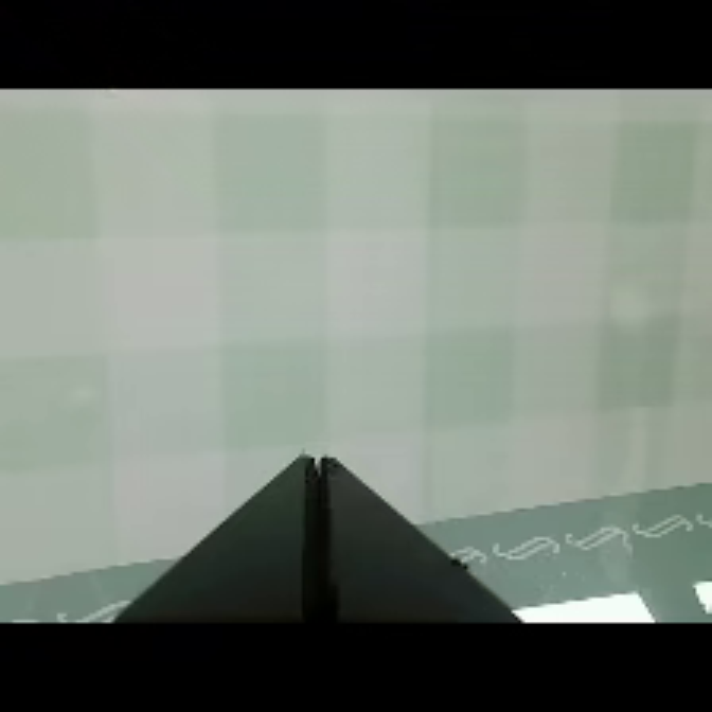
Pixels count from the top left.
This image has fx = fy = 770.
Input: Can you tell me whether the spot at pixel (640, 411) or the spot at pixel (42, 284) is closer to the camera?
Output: The spot at pixel (42, 284).
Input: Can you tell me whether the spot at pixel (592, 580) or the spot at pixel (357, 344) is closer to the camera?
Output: The spot at pixel (357, 344).
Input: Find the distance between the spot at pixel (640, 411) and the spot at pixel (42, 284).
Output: Roughly 245 millimetres.
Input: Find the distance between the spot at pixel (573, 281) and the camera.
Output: Roughly 305 millimetres.
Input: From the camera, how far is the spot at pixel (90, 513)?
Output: Roughly 271 millimetres.
